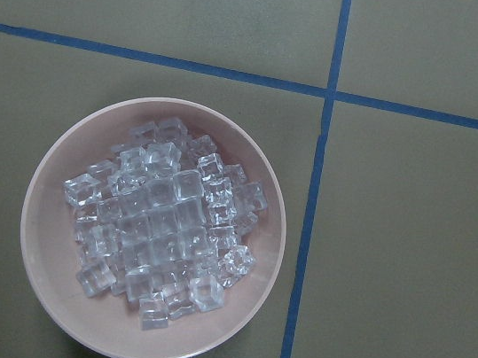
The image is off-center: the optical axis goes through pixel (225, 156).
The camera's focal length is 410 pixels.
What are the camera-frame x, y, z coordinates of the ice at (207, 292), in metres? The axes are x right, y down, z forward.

(-0.015, 0.119, 0.357)

